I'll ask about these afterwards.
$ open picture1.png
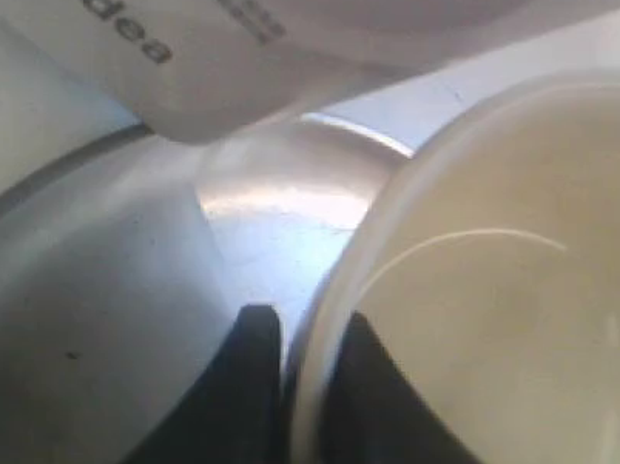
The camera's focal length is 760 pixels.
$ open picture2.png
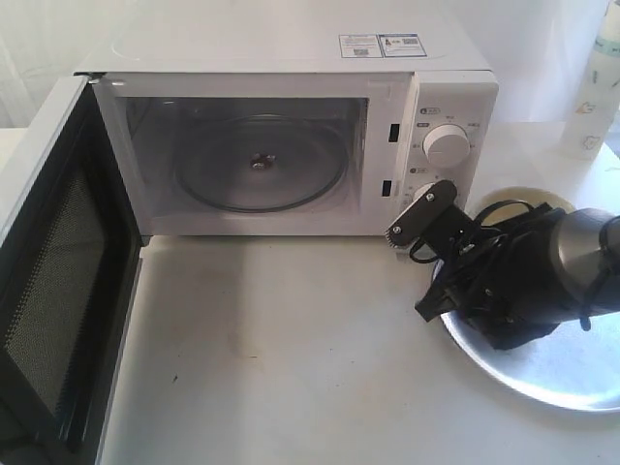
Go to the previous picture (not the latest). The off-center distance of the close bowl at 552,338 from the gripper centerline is 2.1 in right.
